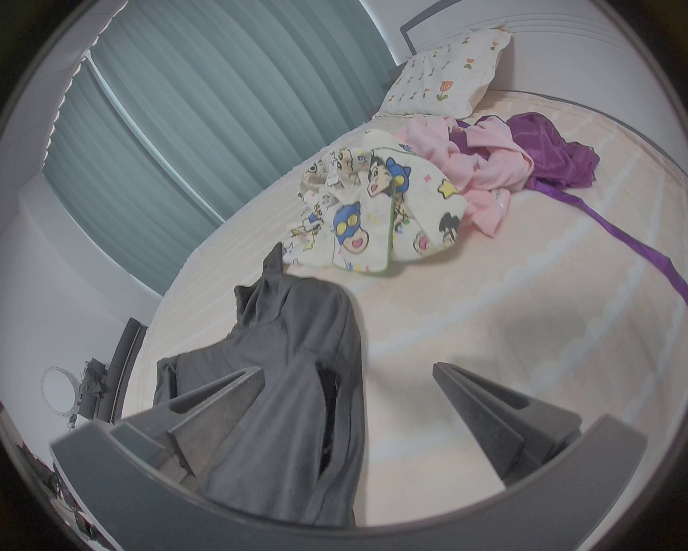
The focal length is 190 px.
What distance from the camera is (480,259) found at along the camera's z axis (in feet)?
0.492

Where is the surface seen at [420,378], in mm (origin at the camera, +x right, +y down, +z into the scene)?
(57, 76, 120)

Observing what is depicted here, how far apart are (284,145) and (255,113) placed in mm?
309

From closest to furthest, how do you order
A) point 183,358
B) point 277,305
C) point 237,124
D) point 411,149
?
point 411,149 < point 277,305 < point 183,358 < point 237,124

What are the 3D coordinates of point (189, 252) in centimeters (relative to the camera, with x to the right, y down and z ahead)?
(-157.8, -23.9, 156.0)

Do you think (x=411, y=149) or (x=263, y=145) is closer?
(x=411, y=149)

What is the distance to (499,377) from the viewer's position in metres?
0.093

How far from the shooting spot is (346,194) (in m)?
0.239

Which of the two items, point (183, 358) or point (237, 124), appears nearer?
point (183, 358)

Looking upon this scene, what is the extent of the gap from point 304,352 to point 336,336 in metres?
0.039

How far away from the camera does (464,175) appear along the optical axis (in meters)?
0.160

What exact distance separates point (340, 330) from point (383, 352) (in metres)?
0.045

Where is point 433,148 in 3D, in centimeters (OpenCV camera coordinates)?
(10.1, -14.3, 17.2)

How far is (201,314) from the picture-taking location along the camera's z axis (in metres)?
0.392

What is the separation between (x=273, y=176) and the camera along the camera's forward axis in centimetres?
127.5

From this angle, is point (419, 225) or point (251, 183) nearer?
point (419, 225)

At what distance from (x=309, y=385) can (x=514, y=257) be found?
22.0 centimetres

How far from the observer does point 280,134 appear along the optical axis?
1072 mm

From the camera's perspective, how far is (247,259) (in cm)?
42.2

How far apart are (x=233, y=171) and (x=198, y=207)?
466 mm

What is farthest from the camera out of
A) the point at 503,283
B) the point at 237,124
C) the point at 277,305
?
the point at 237,124

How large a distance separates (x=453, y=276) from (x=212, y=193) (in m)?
1.729

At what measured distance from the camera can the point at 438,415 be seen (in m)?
0.099
